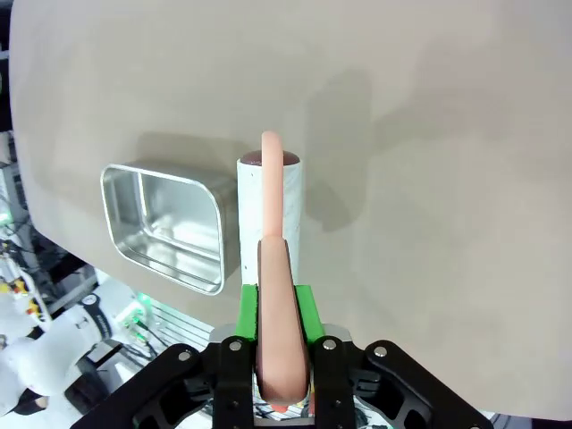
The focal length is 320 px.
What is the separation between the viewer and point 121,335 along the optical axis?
73.6 centimetres

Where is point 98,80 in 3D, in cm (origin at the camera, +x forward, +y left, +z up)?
(36.5, 26.2, 19.1)

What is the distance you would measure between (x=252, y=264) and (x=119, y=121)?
0.305m

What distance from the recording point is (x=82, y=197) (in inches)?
18.95

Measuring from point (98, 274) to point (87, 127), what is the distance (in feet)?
1.879

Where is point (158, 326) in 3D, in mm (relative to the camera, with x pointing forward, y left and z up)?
(796, 352, -293)

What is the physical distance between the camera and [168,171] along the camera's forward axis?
12.20 inches

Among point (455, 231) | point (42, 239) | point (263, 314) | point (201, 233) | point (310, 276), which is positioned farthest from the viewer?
point (42, 239)

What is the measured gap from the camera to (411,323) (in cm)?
30.6

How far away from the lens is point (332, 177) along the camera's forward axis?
0.286m

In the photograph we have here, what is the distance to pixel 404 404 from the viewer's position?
0.089 meters

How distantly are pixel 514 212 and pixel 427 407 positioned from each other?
0.219 m

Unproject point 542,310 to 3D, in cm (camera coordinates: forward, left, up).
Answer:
(23.9, -25.2, -9.1)

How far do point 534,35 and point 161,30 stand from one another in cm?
36.4

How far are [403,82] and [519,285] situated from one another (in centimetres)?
21.2

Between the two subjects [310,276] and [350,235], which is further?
[310,276]

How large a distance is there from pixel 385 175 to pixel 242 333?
199mm

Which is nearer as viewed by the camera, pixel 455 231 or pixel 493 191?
pixel 493 191

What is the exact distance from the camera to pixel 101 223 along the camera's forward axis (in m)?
0.480

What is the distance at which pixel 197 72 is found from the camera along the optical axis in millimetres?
301

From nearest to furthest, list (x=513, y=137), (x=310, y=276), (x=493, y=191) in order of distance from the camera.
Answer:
(x=513, y=137)
(x=493, y=191)
(x=310, y=276)

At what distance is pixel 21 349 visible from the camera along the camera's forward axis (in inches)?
18.85

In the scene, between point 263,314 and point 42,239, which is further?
point 42,239
